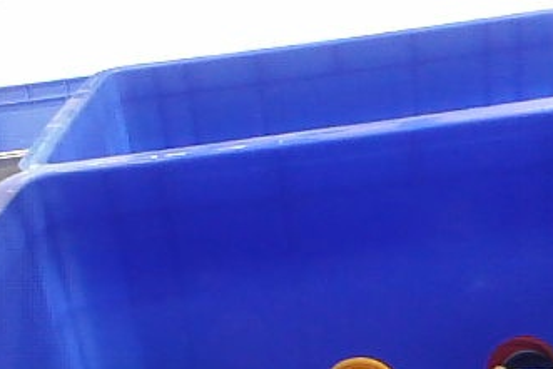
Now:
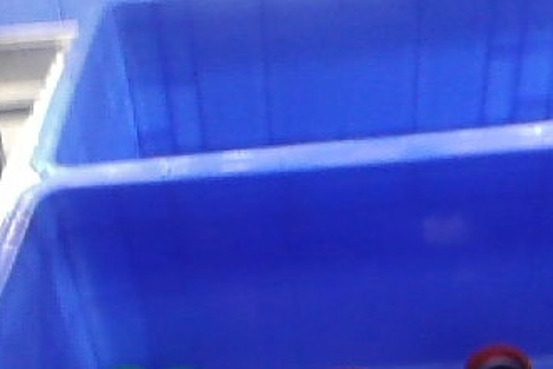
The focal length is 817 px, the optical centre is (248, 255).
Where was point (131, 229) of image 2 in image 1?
[122, 220]
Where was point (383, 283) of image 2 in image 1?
[391, 276]
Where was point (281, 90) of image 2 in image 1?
hidden
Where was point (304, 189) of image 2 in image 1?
[301, 168]
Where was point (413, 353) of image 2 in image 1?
[431, 362]
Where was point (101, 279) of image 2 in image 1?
[92, 280]
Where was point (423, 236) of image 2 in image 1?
[429, 219]
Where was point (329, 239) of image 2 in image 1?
[331, 226]
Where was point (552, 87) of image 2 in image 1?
out of view
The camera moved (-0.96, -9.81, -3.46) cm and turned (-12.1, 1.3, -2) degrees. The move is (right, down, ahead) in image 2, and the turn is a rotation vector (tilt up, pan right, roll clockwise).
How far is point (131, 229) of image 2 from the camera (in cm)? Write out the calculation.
Same point in image 1: (122, 220)
Lens distortion: small
With the camera's turn undone = (122, 220) rotated by (12.1, -1.3, 2) degrees = (103, 37)
Disparity in y = 37 − 229 = -192 px
Pixels from centre = 37 − 255 = -218 px
Depth = (focal length × move down − pixels from centre × move ahead) ÷ disparity = (817 × (-9.81) − (-218) × (-3.46)) ÷ (-192) = (-8014.77 − 754.28) ÷ (-192) = -8769.05 ÷ (-192) = 45.7 cm
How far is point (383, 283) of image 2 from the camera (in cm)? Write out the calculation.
Same point in image 1: (391, 276)
Lens distortion: small
With the camera's turn undone = (391, 276) rotated by (12.1, -1.3, 2) degrees = (376, 107)
Disparity in y = 107 − 283 = -176 px
Pixels from centre = 107 − 255 = -148 px
Depth = (focal length × move down − pixels from centre × move ahead) ÷ disparity = (817 × (-9.81) − (-148) × (-3.46)) ÷ (-176) = (-8014.77 − 512.08) ÷ (-176) = -8526.85 ÷ (-176) = 48.4 cm
